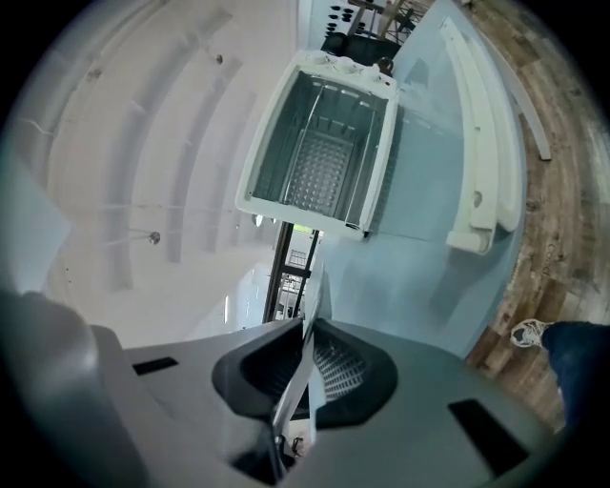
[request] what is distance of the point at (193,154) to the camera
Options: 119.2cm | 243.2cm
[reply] 243.2cm
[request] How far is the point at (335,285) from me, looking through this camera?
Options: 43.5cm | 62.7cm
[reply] 43.5cm
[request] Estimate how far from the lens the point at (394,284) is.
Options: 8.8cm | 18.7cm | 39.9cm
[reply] 18.7cm
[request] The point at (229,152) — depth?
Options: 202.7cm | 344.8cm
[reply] 344.8cm
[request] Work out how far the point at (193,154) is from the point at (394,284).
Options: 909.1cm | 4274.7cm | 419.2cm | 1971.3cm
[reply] 419.2cm
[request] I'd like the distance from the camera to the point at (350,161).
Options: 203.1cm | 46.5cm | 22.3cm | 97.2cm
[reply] 46.5cm
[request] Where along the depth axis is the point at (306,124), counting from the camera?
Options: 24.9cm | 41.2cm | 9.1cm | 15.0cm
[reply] 41.2cm
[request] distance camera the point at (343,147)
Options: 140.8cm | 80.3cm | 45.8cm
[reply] 45.8cm
